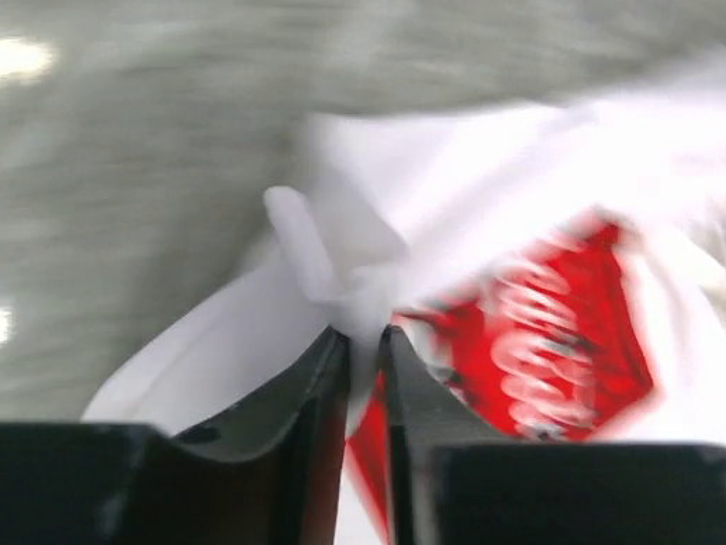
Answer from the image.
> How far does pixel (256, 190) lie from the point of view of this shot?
approx. 264 millimetres
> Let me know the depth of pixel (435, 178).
approx. 292 millimetres
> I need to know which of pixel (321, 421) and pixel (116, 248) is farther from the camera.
pixel (116, 248)
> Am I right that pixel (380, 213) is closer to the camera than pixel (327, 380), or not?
no
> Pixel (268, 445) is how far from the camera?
approx. 69 millimetres
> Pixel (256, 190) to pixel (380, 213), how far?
approx. 63 millimetres
